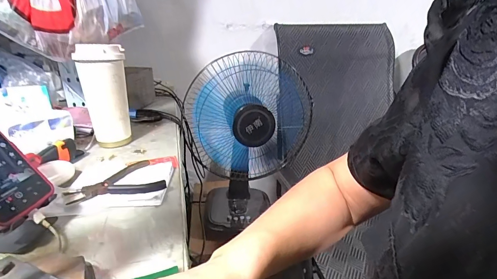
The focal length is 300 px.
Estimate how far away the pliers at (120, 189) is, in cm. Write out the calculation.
Edges: (66, 203), (166, 183)
Actual size parallel to the image plane ~ 14.7 cm
Size in pixels = sqrt((166 - 66)**2 + (203 - 183)**2) = 102 px
Depth = focal length * actual size / size in pixels = 300 * 14.7 / 102 = 43.2 cm
